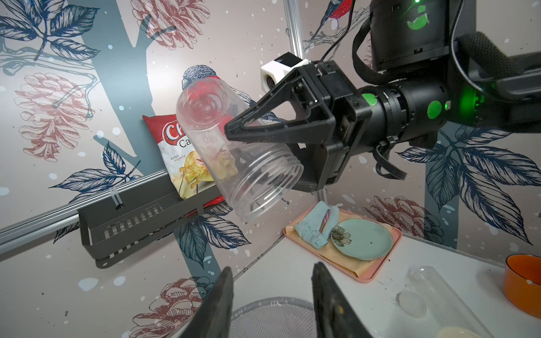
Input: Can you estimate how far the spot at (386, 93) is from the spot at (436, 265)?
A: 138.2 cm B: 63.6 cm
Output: B
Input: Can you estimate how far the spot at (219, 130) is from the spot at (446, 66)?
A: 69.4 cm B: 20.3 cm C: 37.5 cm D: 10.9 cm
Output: B
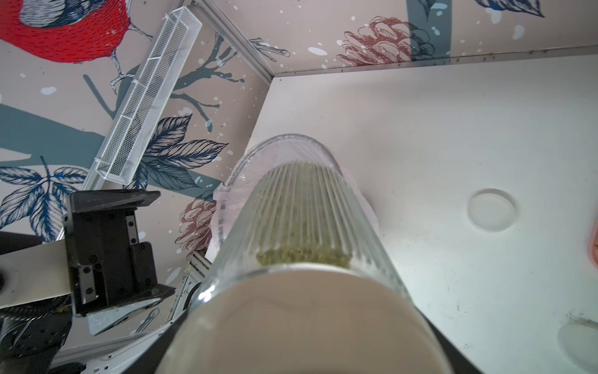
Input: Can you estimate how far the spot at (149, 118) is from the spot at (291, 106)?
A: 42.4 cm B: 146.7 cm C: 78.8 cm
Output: A
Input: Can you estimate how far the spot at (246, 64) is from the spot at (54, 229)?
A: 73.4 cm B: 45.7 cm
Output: A
